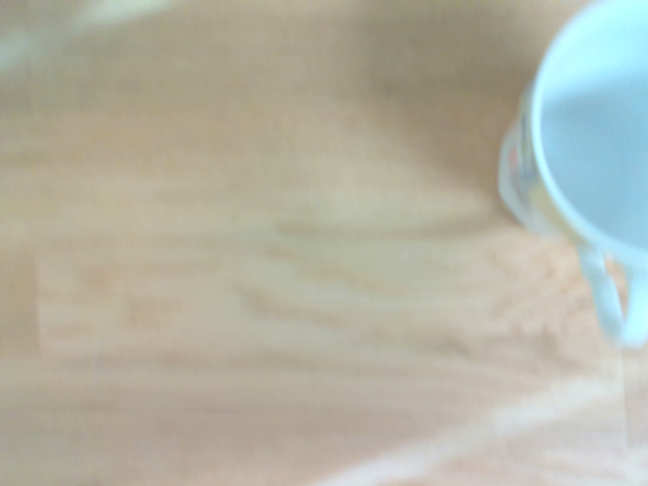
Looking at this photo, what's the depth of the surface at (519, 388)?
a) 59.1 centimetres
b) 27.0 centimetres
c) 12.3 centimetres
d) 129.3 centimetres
b) 27.0 centimetres
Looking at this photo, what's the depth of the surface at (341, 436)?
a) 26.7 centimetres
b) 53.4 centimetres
a) 26.7 centimetres
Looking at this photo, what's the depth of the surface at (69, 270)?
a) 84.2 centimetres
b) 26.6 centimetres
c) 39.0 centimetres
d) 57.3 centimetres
b) 26.6 centimetres
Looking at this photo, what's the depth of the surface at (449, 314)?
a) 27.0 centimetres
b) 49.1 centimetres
a) 27.0 centimetres
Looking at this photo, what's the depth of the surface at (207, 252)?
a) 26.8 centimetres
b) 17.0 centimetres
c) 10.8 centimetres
a) 26.8 centimetres
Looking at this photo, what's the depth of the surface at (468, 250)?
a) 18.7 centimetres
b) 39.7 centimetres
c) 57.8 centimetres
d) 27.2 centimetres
d) 27.2 centimetres
